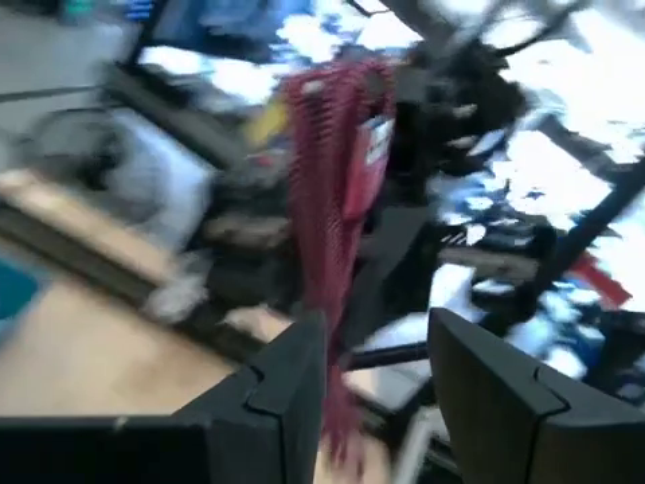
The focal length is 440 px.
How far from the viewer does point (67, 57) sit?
3.35 meters

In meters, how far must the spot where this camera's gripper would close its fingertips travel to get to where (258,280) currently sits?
0.14

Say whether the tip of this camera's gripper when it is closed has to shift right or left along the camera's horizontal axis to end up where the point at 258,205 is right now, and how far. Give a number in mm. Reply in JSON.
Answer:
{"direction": "left", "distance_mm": 49}

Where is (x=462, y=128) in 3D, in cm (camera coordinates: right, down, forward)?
(8.3, -6.7, 25.4)

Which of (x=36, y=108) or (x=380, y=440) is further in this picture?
(x=36, y=108)

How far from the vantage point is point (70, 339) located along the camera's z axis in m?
0.53

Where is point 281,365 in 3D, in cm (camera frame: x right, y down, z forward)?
(-0.7, 2.1, 7.4)

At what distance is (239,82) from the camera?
1215 mm

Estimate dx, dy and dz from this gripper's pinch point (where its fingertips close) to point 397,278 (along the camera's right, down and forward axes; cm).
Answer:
(1.9, -0.4, 7.9)

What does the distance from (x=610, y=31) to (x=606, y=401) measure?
402.2cm

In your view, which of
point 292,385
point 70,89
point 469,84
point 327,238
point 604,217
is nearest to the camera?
point 292,385

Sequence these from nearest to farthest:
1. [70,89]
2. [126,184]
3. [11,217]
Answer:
[11,217]
[126,184]
[70,89]

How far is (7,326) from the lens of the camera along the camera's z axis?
46.2 cm

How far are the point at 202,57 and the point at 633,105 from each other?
10.986 ft

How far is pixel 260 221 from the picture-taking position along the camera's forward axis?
0.778ft

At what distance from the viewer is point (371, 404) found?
0.76 meters

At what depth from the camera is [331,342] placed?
155 mm

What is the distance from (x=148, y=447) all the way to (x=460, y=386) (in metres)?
0.06

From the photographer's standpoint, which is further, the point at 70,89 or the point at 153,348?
the point at 70,89

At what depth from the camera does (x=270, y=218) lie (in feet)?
0.78

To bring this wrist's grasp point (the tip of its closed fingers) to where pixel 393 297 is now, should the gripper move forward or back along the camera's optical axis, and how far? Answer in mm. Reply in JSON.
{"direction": "forward", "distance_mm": 80}

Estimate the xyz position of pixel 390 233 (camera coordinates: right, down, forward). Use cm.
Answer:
(3.0, -0.4, 19.3)

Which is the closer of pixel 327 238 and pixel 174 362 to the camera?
pixel 327 238

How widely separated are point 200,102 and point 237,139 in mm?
125

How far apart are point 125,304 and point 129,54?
625 millimetres

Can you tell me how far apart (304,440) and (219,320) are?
24.59 inches

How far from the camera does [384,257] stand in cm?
18.6
